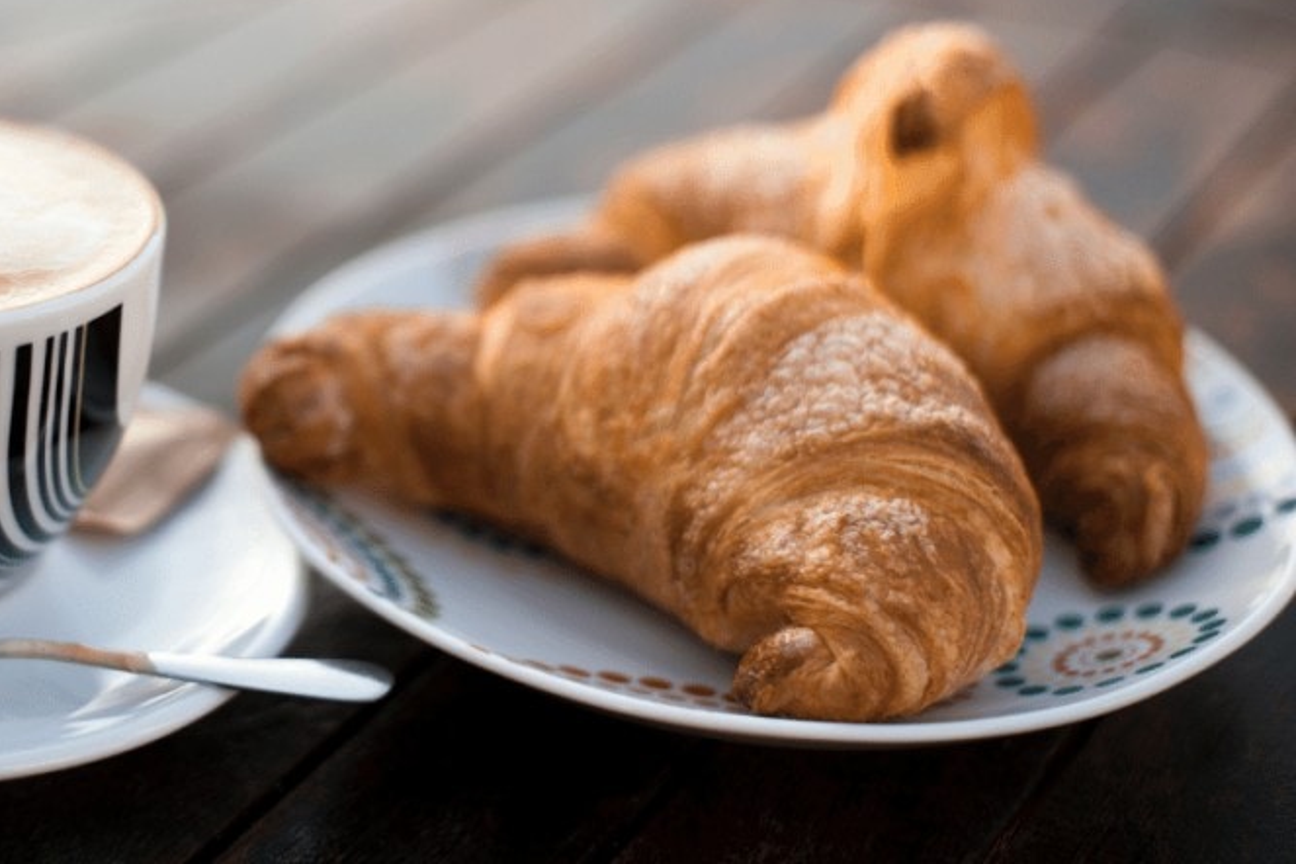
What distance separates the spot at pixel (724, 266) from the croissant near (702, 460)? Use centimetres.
roughly 4.5 centimetres
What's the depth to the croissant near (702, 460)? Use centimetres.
roughly 52.2 centimetres
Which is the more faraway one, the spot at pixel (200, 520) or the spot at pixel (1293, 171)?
the spot at pixel (1293, 171)
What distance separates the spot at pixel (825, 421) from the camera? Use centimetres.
roughly 51.4 centimetres
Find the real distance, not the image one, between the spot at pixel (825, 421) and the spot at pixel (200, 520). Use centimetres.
roughly 13.0 centimetres
